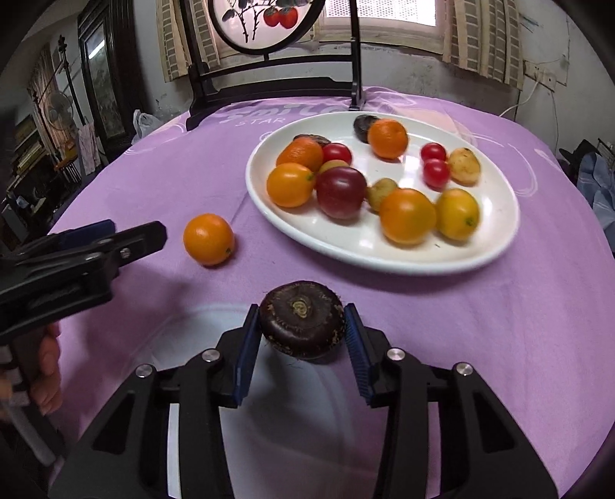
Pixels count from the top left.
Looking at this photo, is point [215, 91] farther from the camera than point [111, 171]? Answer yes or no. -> yes
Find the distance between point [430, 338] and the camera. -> 11.8 centimeters
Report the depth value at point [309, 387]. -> 11.0 centimeters
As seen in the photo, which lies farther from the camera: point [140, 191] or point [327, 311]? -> point [140, 191]
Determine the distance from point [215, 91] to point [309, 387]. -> 59.8 centimeters
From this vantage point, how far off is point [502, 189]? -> 16.3 centimeters
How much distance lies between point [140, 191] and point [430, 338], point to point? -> 35.4 centimeters
